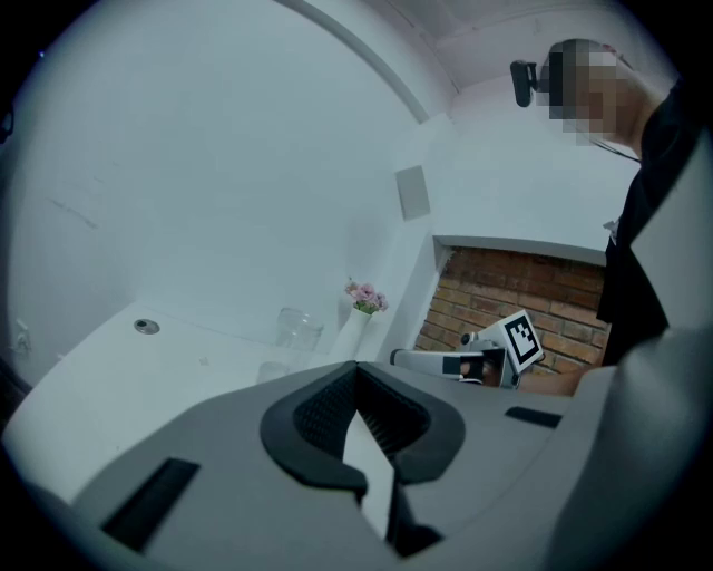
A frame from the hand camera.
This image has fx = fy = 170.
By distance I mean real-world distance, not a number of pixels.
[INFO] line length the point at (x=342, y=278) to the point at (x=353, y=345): 10 in.
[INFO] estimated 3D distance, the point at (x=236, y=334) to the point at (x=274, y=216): 15 in.
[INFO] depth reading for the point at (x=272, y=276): 20 in.
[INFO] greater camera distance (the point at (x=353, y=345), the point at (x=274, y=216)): The point at (x=353, y=345).
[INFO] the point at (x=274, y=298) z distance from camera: 20 in.
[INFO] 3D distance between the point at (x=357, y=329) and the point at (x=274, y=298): 11 in.
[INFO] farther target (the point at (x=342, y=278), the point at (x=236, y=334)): The point at (x=342, y=278).
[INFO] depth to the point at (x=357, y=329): 22 in.
